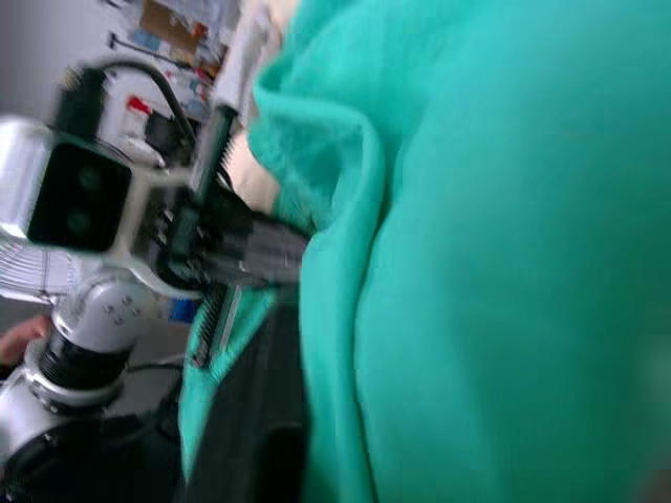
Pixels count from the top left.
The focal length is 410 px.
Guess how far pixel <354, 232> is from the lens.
Depth: 7.1 cm.

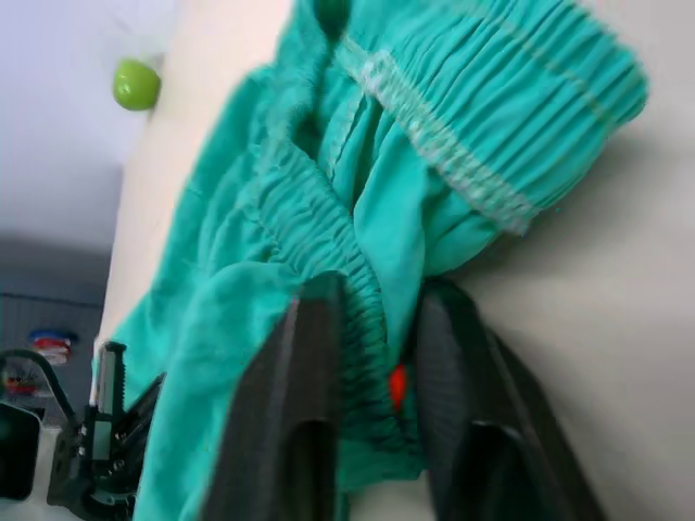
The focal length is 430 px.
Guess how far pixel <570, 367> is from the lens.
Depth: 8.0 cm.

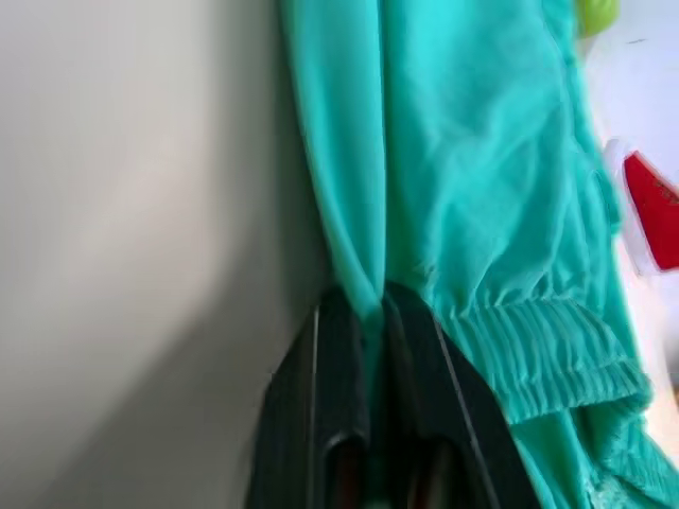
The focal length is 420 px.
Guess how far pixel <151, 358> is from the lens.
Depth: 7.2 cm.

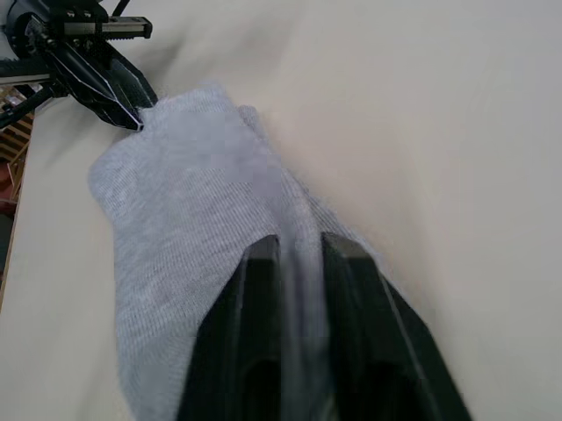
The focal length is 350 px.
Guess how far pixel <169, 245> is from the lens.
Depth: 12.2 cm.

